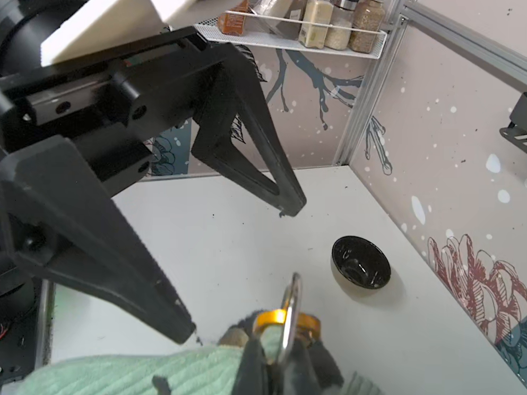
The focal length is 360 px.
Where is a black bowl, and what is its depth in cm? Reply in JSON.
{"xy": [358, 259], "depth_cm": 70.4}
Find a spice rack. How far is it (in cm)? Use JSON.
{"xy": [256, 35], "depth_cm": 67.2}
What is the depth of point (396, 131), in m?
0.910
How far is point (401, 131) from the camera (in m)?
0.898
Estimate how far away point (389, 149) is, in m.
0.936
